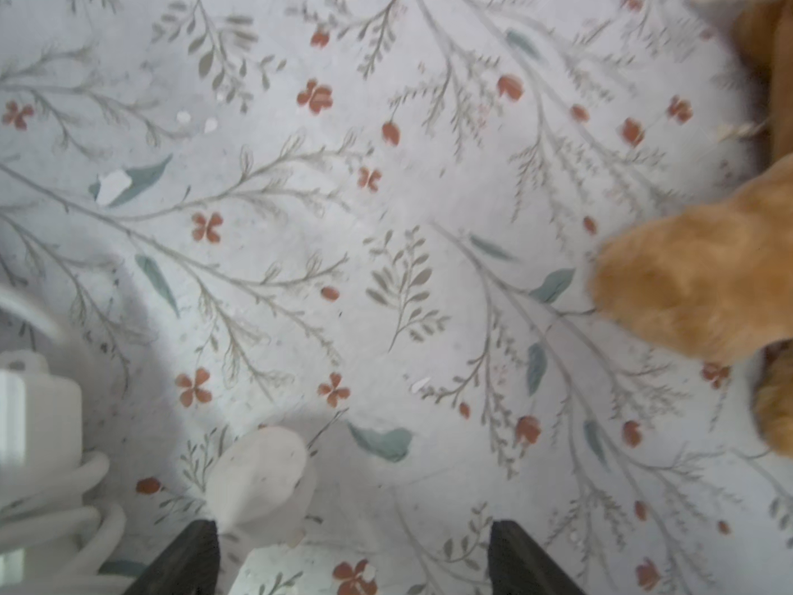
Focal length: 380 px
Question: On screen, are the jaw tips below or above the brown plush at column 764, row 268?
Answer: Below.

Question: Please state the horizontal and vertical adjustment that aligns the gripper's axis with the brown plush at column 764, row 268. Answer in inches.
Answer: Right: 6.0 inches and up: 1.7 inches.

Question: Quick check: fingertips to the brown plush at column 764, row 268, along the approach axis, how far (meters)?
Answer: 0.074 meters.

